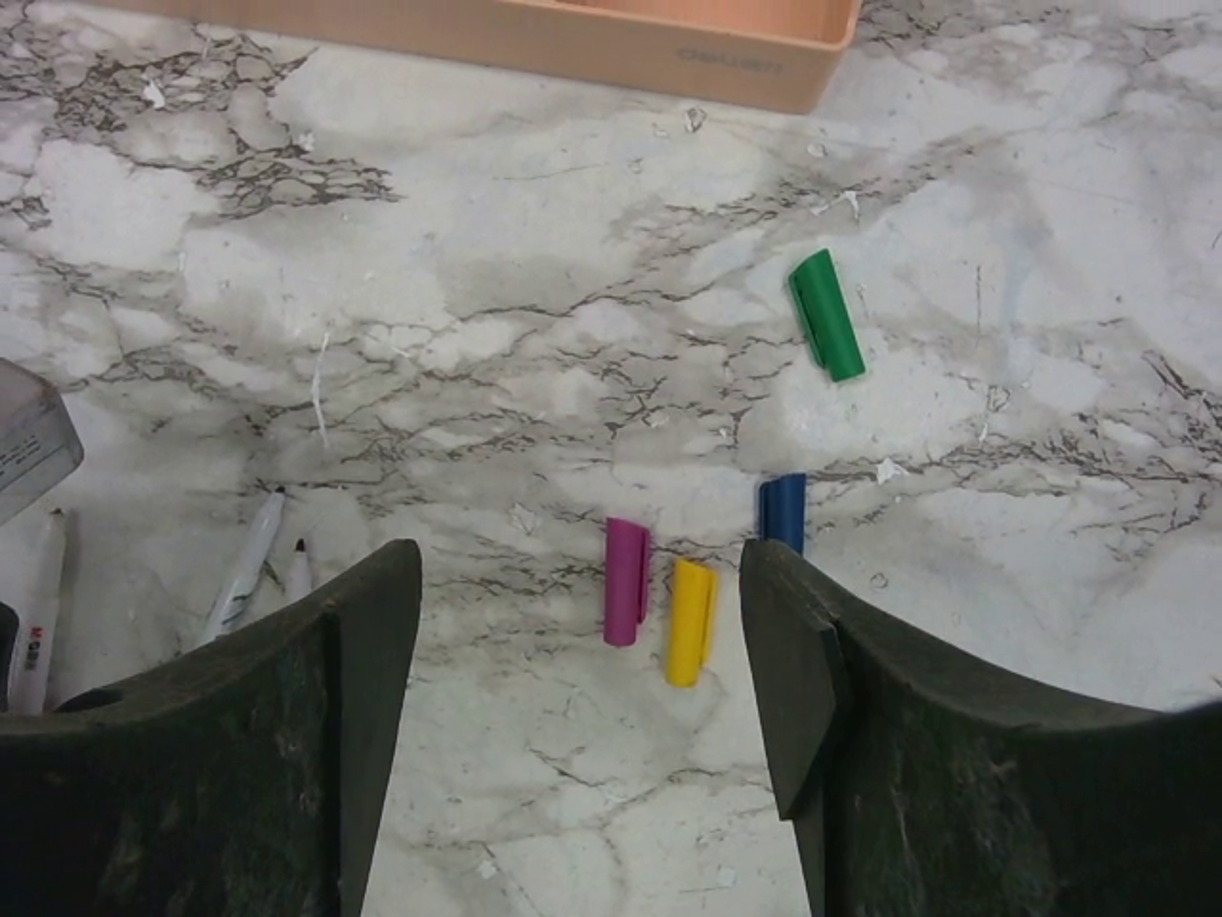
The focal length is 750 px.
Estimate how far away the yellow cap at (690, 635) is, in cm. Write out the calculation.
True size ≈ 4.0 cm
Opposite edges: (686, 687), (696, 565)
Size in the image = √((696 - 686)² + (687 - 565)²) = 122 px
Distance from the camera = focal length × true size / size in the image = 750 × 4.0 / 122 = 24.6 cm
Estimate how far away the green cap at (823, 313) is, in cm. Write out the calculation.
True size ≈ 4.0 cm
Opposite edges: (807, 261), (843, 379)
Size in the image = √((843 - 807)² + (379 - 261)²) = 123 px
Distance from the camera = focal length × true size / size in the image = 750 × 4.0 / 123 = 24.4 cm
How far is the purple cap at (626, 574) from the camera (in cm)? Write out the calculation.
True size ≈ 4.0 cm
Opposite edges: (625, 644), (628, 522)
Size in the image = √((628 - 625)² + (644 - 522)²) = 122 px
Distance from the camera = focal length × true size / size in the image = 750 × 4.0 / 122 = 24.6 cm
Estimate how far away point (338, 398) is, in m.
0.26
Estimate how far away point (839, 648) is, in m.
0.09
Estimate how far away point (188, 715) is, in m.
0.07
